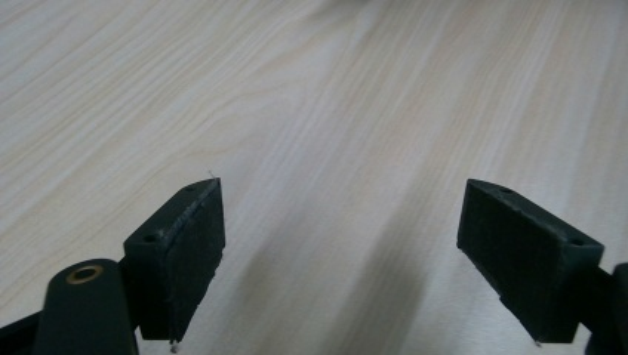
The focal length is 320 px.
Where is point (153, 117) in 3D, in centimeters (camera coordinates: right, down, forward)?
(-7.7, -2.9, 15.3)

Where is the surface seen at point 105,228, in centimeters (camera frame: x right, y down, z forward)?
(-8.3, 2.0, 12.8)

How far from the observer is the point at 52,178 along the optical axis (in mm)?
138

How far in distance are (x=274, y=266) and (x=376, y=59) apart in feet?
0.386

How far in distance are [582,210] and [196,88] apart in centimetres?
18.2

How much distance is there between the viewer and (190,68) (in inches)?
6.59

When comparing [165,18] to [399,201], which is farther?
[165,18]

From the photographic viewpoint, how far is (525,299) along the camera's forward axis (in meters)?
0.074

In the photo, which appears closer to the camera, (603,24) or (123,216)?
(123,216)

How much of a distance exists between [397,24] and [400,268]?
13.7 centimetres

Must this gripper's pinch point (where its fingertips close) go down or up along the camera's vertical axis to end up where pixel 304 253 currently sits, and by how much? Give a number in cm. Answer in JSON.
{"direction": "down", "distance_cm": 2.2}

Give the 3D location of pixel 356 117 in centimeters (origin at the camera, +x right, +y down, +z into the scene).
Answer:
(2.0, -2.9, 15.2)

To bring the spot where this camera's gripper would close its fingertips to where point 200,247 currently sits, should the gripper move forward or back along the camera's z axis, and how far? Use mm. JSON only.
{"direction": "back", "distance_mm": 33}

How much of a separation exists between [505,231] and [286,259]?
0.074m

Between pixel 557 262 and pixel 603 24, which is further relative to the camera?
pixel 603 24

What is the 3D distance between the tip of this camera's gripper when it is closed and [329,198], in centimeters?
2.0

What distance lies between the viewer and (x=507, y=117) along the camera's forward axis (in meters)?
0.152

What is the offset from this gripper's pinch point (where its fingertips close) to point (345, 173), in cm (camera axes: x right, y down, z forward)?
(0.4, -0.9, 2.5)

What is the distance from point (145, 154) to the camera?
0.143m

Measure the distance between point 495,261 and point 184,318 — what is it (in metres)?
0.078

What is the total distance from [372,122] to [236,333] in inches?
4.13

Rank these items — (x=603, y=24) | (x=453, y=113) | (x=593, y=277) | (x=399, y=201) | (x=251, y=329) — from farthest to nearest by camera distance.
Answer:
1. (x=603, y=24)
2. (x=453, y=113)
3. (x=399, y=201)
4. (x=251, y=329)
5. (x=593, y=277)

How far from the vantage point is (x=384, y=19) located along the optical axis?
184mm

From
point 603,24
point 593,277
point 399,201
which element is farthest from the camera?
point 603,24

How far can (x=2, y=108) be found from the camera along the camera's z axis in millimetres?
155

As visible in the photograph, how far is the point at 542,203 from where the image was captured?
13.2 centimetres

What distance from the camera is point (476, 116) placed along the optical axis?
0.152 m
